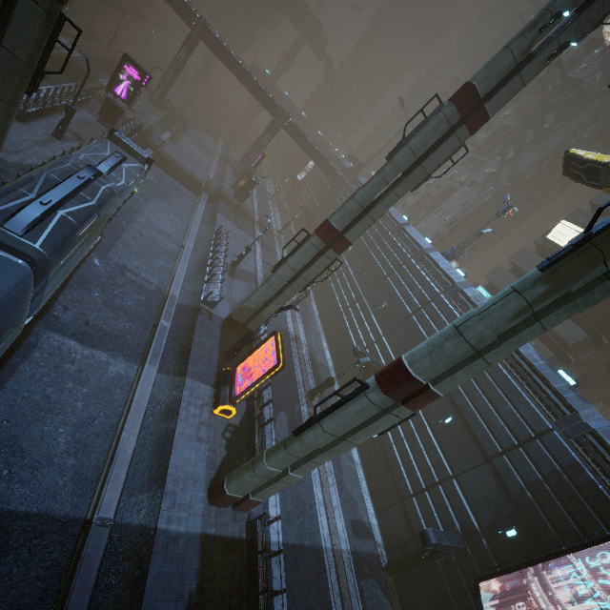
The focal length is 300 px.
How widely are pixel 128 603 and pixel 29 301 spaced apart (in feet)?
34.9

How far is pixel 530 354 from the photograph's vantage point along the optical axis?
62.4 ft

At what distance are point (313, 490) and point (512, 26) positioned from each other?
310 feet

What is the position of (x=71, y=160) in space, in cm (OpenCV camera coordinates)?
(-969, -600, 1268)

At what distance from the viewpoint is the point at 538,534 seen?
47.3 ft

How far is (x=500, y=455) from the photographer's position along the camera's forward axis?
17.3m

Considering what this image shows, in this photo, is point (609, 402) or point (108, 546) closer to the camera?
point (108, 546)

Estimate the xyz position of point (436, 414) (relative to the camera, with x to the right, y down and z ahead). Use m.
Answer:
(8.92, 7.42, 20.75)

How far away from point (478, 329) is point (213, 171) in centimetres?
4343

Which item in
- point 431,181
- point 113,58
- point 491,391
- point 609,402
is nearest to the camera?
point 491,391

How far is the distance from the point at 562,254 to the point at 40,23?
60.3 feet

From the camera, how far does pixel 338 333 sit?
105 ft

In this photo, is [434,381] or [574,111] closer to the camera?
[434,381]

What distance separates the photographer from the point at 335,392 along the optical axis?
969 centimetres

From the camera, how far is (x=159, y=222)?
2581 centimetres

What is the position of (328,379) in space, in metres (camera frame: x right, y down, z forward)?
(1.73, 5.53, 22.53)

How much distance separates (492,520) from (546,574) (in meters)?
2.61

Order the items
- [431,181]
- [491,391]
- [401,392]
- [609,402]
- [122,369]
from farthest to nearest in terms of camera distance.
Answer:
1. [431,181]
2. [609,402]
3. [491,391]
4. [122,369]
5. [401,392]

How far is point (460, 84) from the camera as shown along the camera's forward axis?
70000 millimetres

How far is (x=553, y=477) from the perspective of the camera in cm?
1500

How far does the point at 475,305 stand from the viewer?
22.9 metres

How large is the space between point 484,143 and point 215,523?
64.1 m

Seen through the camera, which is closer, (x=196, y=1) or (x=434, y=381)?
(x=434, y=381)
